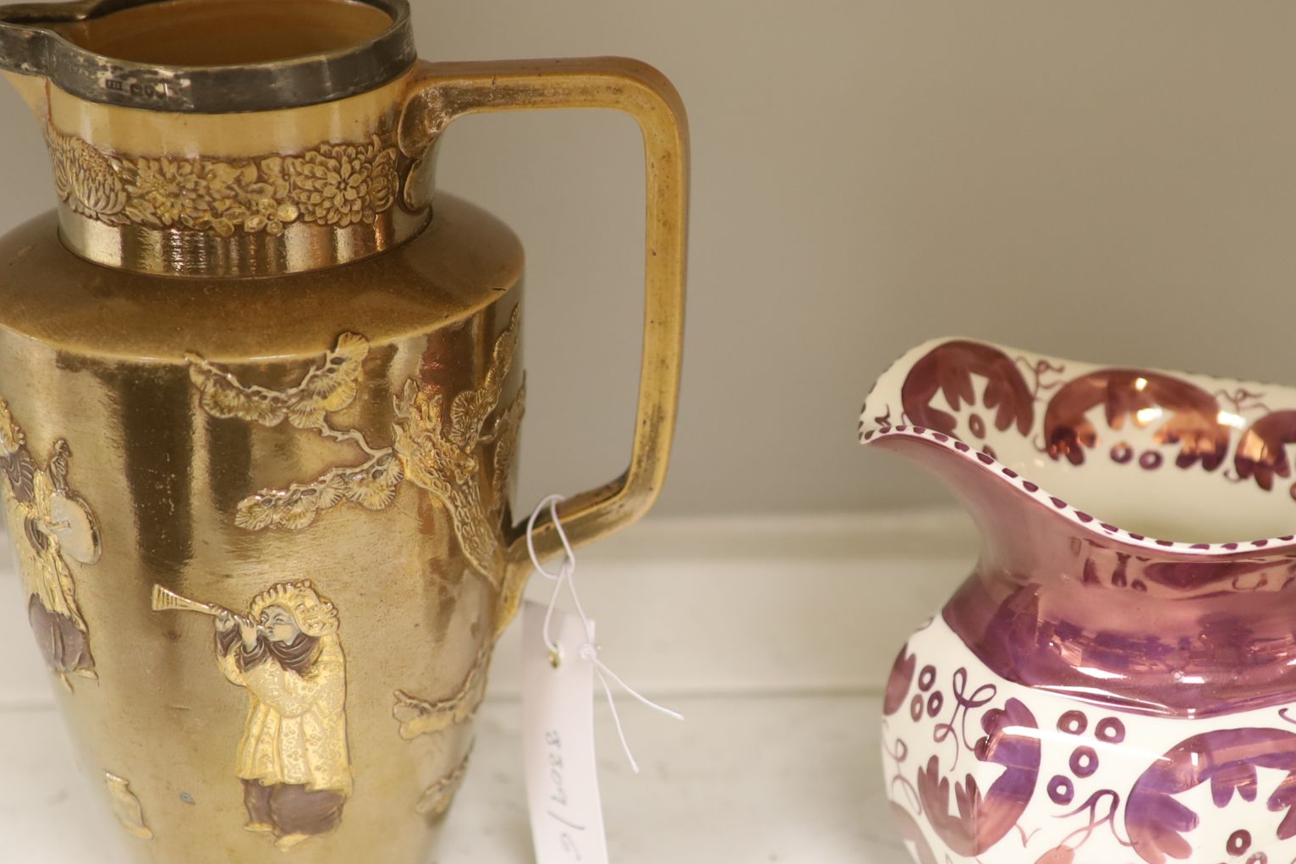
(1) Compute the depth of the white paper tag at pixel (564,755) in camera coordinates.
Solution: Roughly 64.1 cm from the viewpoint.
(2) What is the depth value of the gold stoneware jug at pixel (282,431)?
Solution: It's roughly 56.0 cm from the lens.
